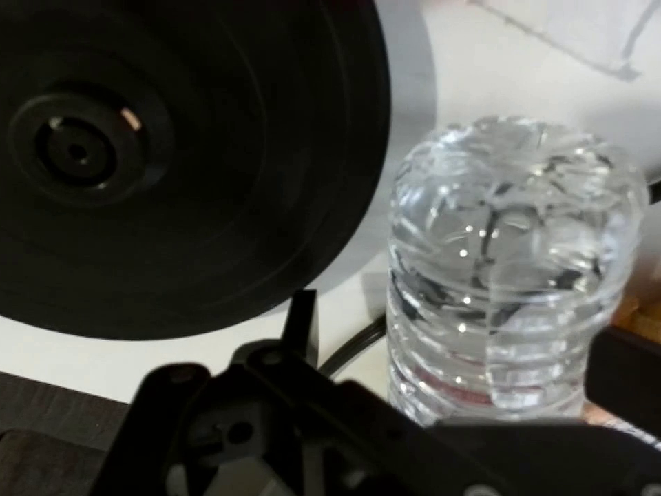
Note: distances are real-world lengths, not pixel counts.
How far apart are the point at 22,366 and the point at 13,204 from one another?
8.8cm

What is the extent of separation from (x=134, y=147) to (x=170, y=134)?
12 millimetres

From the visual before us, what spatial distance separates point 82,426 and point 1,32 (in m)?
0.680

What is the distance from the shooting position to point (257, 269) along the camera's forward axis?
0.156m

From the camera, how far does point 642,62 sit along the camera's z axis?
146 mm

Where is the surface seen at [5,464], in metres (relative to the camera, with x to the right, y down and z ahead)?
(-0.420, 0.280, 0.677)

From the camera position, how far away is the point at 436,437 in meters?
0.082

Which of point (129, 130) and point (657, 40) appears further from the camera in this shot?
point (657, 40)

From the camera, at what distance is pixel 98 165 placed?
11.6 cm

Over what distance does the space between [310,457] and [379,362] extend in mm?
117

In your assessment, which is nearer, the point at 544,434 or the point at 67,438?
the point at 544,434

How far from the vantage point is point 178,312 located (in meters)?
0.164

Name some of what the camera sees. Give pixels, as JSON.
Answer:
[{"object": "water bottle", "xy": [513, 262]}]

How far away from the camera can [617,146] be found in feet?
0.530

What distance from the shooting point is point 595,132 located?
0.158m

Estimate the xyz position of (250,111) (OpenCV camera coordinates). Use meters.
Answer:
(-0.020, -0.034, 0.128)

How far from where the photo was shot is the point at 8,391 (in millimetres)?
633
